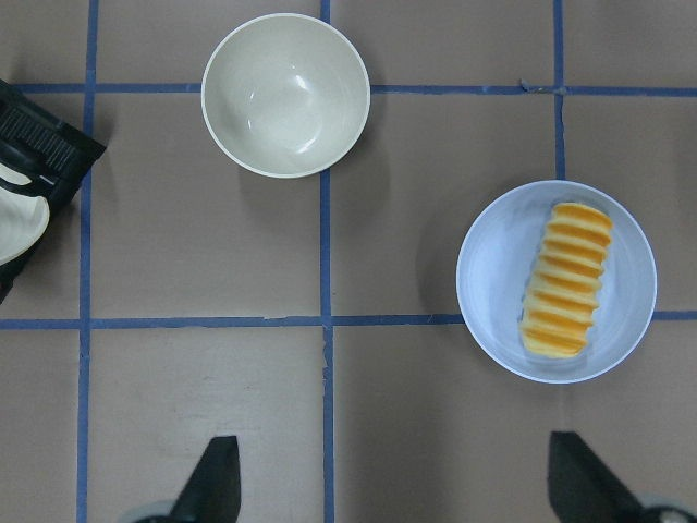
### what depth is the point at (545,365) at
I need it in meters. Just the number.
0.512

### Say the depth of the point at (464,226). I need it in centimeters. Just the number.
52.2

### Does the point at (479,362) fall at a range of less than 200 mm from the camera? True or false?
False.

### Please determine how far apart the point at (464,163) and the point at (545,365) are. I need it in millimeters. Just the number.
222

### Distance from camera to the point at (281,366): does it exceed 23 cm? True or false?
True.

